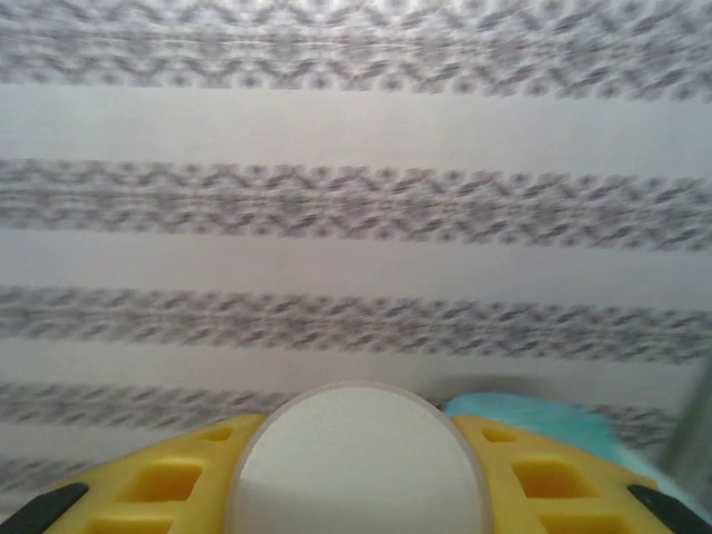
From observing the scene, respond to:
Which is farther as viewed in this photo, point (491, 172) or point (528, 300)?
point (528, 300)

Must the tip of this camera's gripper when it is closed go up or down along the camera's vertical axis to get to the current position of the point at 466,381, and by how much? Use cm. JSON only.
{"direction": "down", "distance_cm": 9.0}

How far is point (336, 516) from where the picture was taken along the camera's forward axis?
7.4cm

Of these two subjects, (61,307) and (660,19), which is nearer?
(660,19)

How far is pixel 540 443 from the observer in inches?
3.02

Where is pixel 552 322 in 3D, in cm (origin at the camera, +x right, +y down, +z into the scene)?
(20.6, 5.3, 45.9)

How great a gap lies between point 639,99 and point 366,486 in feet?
1.33

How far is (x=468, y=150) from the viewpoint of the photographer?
0.38 meters

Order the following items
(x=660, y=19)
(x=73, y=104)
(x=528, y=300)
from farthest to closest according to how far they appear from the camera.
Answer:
(x=528, y=300)
(x=73, y=104)
(x=660, y=19)

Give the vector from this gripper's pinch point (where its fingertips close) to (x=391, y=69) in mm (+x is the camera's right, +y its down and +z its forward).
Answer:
(28, -200, 262)

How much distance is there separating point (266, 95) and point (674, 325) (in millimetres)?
465

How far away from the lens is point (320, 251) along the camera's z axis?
433 mm

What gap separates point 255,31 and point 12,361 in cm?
46.7

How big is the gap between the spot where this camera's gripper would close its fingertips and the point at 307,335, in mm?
391

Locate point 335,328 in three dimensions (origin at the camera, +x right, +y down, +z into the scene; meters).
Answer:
(-0.023, 0.062, 0.474)

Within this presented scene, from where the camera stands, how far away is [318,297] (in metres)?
0.46

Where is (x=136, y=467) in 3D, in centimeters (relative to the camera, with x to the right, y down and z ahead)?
(-3.5, 3.2, 7.0)

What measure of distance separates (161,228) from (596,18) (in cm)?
41.6

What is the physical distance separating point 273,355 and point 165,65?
30.4cm

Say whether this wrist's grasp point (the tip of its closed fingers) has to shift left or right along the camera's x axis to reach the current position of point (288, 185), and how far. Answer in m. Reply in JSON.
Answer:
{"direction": "left", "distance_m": 0.063}

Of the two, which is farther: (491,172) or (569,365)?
(569,365)

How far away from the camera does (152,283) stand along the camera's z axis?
45.5cm

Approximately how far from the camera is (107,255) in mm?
443

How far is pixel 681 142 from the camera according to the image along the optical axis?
370 millimetres

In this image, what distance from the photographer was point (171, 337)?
0.49 m

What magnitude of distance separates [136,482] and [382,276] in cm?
37.9

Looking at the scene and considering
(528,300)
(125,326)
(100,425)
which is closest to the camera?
(528,300)
